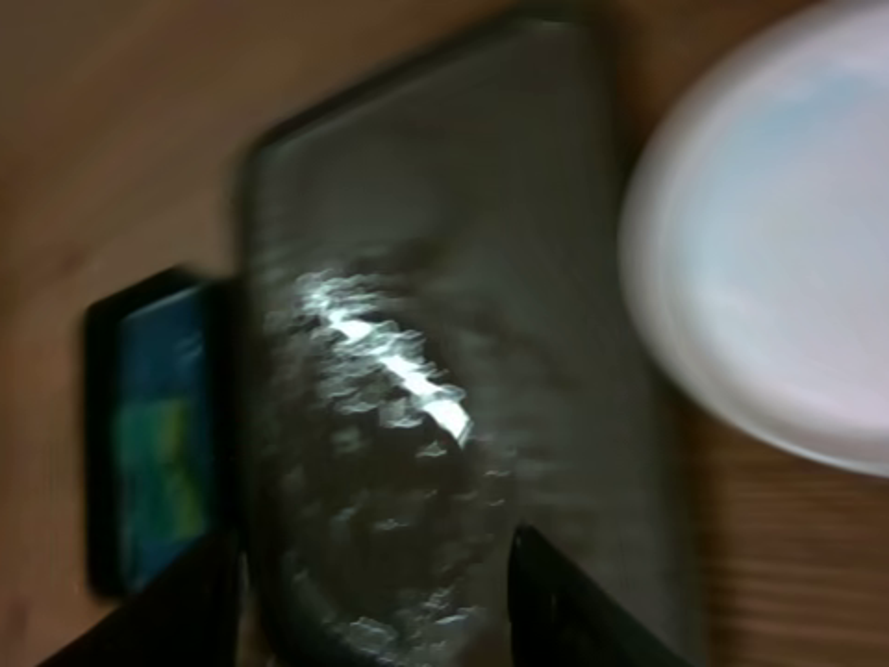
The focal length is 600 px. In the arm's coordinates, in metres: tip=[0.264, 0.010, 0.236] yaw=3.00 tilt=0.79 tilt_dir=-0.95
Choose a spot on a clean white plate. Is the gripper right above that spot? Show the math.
Clean white plate: at (797, 228)
Going straight down, the gripper lands at: (661, 447)
Gap right in the image ≈ 0.061 m
Gap up in the image ≈ 0.101 m
Image right, in the arm's axes = (cos(yaw), sin(yaw)) = (cos(3.00), sin(3.00)) = (-0.990, 0.141)
Image up, in the arm's axes = (-sin(yaw), cos(yaw)) = (-0.141, -0.990)
Move = gap right · image right + gap up · image up = 0.061 · (-0.990, 0.141) + 0.101 · (-0.141, -0.990) = (-0.075, -0.091) m
New position = tip + move = (0.264, 0.010) + (-0.075, -0.091) = (0.189, -0.081) m
Distance to move = √((-0.075)² + (-0.091)²) = 0.118 m
Lined up (within 0.02 m)? 0.118 ≥ 0.02, so no
